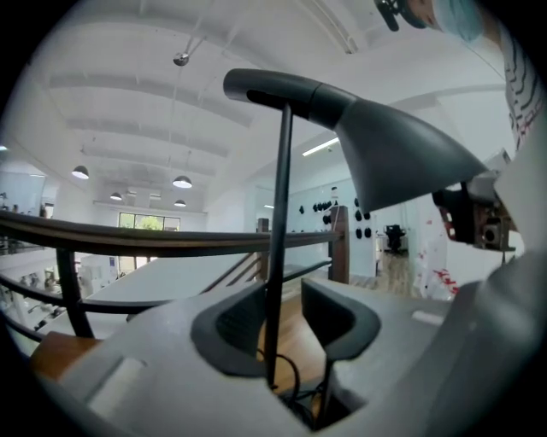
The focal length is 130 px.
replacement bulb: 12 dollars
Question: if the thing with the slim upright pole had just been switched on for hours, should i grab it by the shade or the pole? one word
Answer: pole

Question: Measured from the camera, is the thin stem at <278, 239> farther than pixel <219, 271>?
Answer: No.

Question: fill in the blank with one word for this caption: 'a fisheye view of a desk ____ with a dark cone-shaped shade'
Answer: lamp

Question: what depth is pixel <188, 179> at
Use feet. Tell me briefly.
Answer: The camera is 10 ft from pixel <188, 179>.

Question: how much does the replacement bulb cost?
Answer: 12 dollars

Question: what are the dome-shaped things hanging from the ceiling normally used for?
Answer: lighting up the room

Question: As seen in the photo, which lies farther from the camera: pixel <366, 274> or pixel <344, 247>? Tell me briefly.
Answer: Pixel <366, 274> is farther.

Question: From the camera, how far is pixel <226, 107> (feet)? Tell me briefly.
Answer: It's about 8 ft away.

